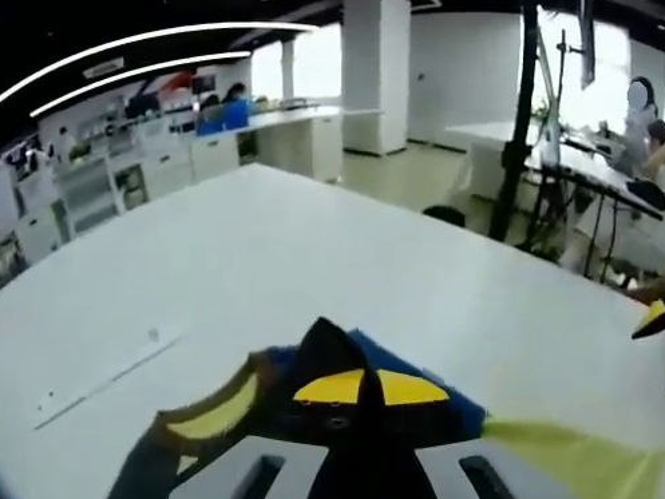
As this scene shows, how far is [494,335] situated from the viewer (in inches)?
10.15

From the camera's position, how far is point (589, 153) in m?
0.824

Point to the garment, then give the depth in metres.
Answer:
(185, 459), 0.164 metres

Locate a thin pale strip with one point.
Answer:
(105, 376)

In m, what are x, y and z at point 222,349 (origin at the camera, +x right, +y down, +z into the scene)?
(-0.119, 0.104, 0.273)

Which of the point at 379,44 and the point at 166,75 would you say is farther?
the point at 166,75

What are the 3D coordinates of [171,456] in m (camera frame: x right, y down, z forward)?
(-0.144, 0.171, 0.163)

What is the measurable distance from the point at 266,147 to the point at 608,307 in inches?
129.23

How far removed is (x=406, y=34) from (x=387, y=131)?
1.591 metres

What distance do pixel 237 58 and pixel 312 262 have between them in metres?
7.014

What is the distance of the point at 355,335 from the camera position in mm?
281

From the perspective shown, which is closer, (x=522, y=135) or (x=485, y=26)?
(x=522, y=135)

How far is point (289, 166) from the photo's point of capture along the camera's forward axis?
2944 millimetres

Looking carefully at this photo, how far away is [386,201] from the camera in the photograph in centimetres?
248.3

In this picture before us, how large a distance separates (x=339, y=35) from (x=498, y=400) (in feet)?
17.300

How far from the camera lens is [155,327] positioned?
0.986 feet

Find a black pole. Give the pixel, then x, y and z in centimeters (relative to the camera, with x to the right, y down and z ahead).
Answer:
(523, 98), at (37.8, -31.6, 42.2)

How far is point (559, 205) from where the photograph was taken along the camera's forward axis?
4.514ft

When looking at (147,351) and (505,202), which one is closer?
(147,351)

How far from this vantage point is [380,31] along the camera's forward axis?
2.878 meters
